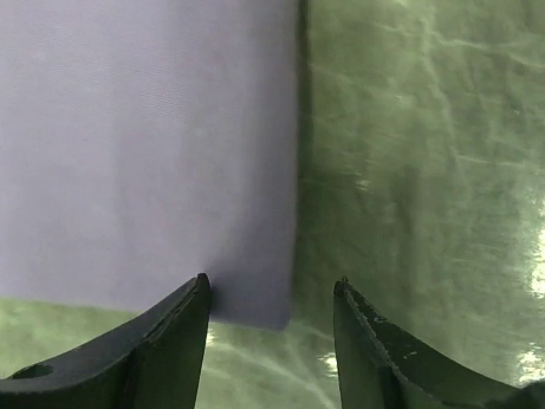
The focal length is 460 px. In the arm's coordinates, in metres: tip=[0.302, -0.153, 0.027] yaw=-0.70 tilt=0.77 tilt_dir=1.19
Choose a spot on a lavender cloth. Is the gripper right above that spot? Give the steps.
Lavender cloth: at (102, 116)
Going straight down, the gripper lands at: (284, 281)
Error right in the image ~ -0.070 m
Error up in the image ~ 0.057 m
Image right, in the arm's axes = (cos(yaw), sin(yaw)) = (cos(-0.70), sin(-0.70)) = (0.765, -0.644)
Image up, in the arm's axes = (-sin(yaw), cos(yaw)) = (0.644, 0.765)
Move = error right * image right + error up * image up = -0.070 * (0.765, -0.644) + 0.057 * (0.644, 0.765) = (-0.017, 0.089) m
New position = tip + move = (0.302, -0.153) + (-0.017, 0.089) = (0.285, -0.064) m
Distance to move = sqrt((-0.017)**2 + 0.089**2) = 0.091 m
Lined up (within 0.02 m)? 0.091 >= 0.02, so no
